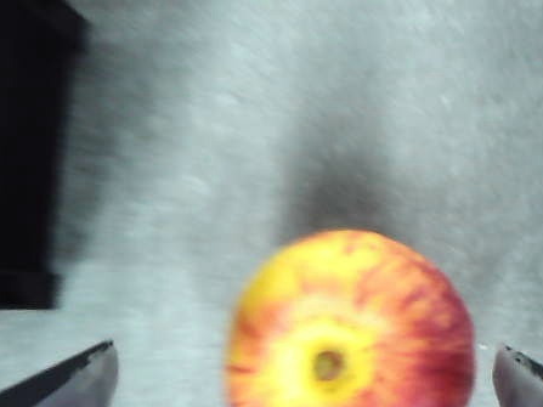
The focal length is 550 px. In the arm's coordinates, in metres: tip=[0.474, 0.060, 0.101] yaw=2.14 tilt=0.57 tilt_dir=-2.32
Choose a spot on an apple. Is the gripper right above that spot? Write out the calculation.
Apple: at (348, 363)
Spot straight below the gripper: (331, 378)
Error right in the picture: about 0.005 m
Error up in the picture: about 0.004 m
Picture right, in the arm's axes = (cos(yaw), sin(yaw)) = (cos(2.14), sin(2.14)) = (-0.539, 0.842)
Picture up, in the arm's axes = (-sin(yaw), cos(yaw)) = (-0.842, -0.539)
Move = error right * picture right + error up * picture up = 0.005 * (-0.539, 0.842) + 0.004 * (-0.842, -0.539) = (-0.006, 0.002) m
New position = tip + move = (0.474, 0.060) + (-0.006, 0.002) = (0.468, 0.062) m
Length of the move = sqrt((-0.006)^2 + 0.002^2) = 0.006 m
Lined up (within 0.02 m)? 0.006 < 0.02, so yes
